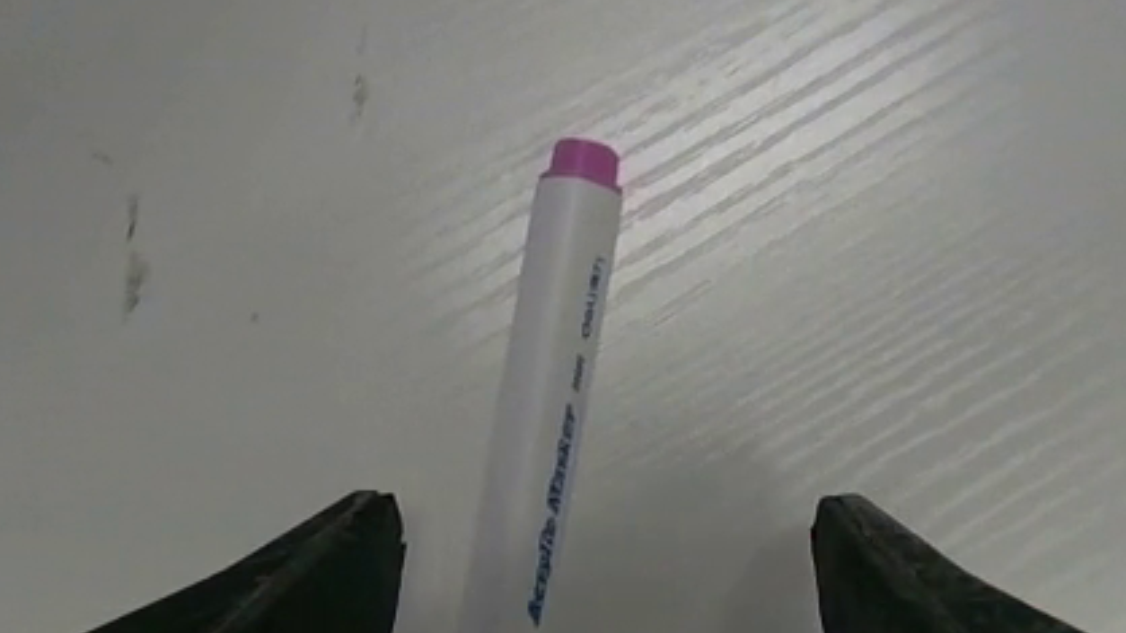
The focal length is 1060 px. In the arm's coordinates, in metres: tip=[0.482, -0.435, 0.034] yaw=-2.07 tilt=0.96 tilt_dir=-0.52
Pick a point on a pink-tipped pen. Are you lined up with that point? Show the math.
Pink-tipped pen: at (534, 518)
Where the gripper would land, going straight down: (603, 509)
Offset right in the image ≈ -0.010 m
Offset up in the image ≈ -0.001 m
Image right, in the arm's axes = (cos(yaw), sin(yaw)) = (cos(-2.07), sin(-2.07)) = (-0.479, -0.878)
Image up, in the arm's axes = (-sin(yaw), cos(yaw)) = (0.878, -0.479)
Move = offset right × image right + offset up × image up = -0.010 × (-0.479, -0.878) + (-0.001) × (0.878, -0.479) = (0.004, 0.009) m
Target = tip + move = (0.482, -0.435) + (0.004, 0.009) = (0.486, -0.426) m
Length of the move = √(0.004² + 0.009²) = 0.010 m
Lined up (within 0.02 m)? 0.010 < 0.02, so yes
